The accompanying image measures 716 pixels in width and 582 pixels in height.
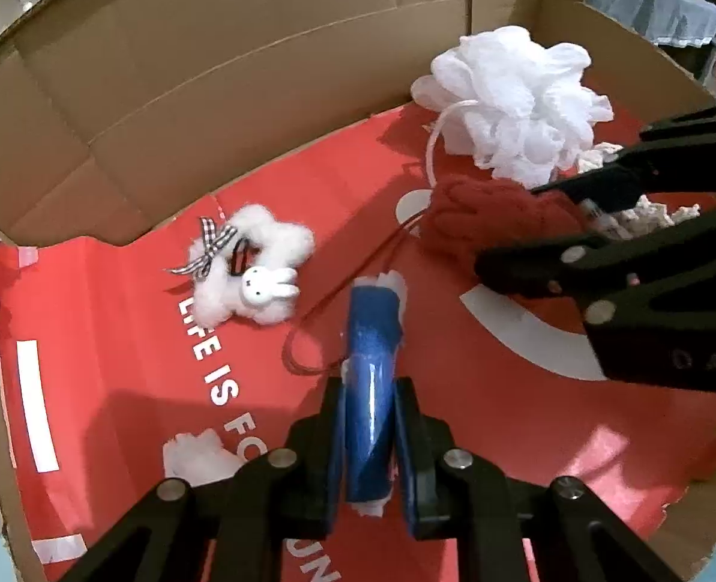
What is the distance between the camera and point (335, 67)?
0.535 feet

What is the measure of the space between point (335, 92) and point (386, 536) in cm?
20.6

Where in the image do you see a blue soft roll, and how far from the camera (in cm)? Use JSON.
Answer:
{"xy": [369, 360], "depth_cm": 11.2}

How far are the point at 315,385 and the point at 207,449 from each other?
0.160ft

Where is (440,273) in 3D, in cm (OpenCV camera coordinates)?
(3.5, -0.7, 15.5)

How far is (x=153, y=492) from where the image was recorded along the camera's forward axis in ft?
0.199

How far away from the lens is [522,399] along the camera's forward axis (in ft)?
0.421

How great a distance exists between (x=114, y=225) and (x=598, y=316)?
21.1 centimetres

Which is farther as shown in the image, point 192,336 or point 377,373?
point 192,336

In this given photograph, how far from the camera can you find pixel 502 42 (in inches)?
5.14

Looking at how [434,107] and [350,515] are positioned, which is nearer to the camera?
[350,515]

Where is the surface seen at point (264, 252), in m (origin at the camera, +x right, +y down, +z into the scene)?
(-0.039, -0.016, 0.150)

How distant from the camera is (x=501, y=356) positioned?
13.7 centimetres

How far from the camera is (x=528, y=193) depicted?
13.3 centimetres

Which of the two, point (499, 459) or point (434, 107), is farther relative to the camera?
point (434, 107)

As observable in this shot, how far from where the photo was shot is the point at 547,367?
0.132 metres

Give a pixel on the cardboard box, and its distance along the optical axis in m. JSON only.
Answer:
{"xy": [224, 59], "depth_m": 0.131}

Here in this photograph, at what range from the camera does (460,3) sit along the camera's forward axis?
154 mm
